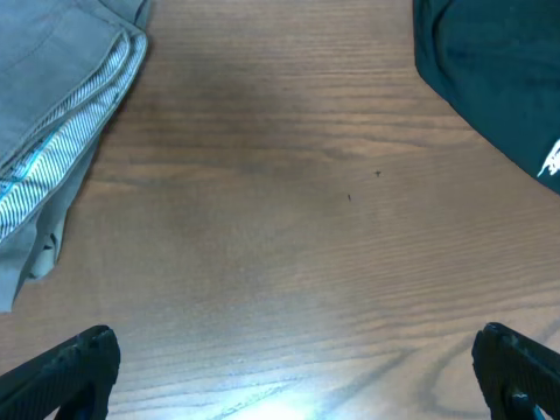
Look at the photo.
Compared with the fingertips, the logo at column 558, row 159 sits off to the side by 277 mm right.
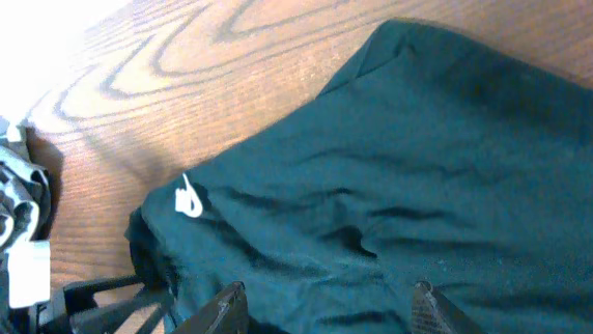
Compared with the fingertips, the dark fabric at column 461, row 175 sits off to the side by 96 mm right.
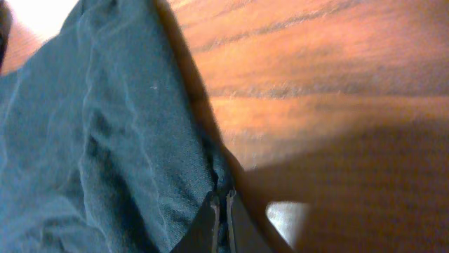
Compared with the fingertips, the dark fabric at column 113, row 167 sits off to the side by 66 mm left.
